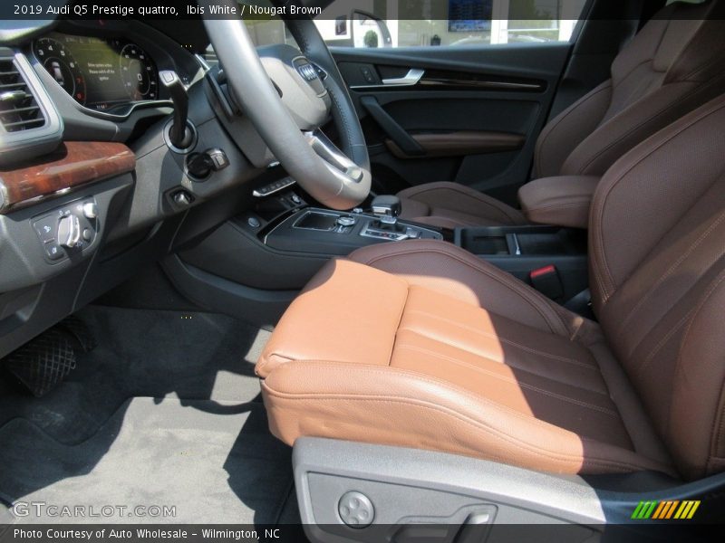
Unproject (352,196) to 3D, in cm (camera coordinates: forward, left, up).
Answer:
(112, 2, 14)

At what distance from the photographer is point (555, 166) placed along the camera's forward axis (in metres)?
2.22

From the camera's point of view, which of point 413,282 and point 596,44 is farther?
point 596,44

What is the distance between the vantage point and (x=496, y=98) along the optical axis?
8.64 feet

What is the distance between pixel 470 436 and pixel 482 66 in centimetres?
212

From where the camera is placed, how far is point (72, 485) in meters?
1.40

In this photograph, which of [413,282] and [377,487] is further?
[413,282]

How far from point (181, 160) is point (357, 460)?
2.24 feet

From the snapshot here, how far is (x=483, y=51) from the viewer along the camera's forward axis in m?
2.61

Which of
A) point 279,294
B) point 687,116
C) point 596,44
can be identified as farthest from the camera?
point 596,44

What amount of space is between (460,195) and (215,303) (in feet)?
3.49

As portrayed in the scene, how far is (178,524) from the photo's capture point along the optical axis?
1317mm

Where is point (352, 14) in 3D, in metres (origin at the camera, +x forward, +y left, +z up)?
(2.41, 0.04, 1.01)

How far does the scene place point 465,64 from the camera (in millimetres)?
2602

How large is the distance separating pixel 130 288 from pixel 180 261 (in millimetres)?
153

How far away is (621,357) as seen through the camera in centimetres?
114

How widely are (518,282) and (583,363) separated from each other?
0.24m

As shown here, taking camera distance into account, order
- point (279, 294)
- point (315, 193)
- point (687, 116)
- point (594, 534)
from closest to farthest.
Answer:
point (594, 534) < point (315, 193) < point (687, 116) < point (279, 294)

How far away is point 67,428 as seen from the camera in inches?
59.3

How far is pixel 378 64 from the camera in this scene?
2.63 m

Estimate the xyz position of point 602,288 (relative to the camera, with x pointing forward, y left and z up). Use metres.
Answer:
(1.24, -0.49, -0.03)

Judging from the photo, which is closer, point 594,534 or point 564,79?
point 594,534

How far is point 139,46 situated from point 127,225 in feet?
1.21
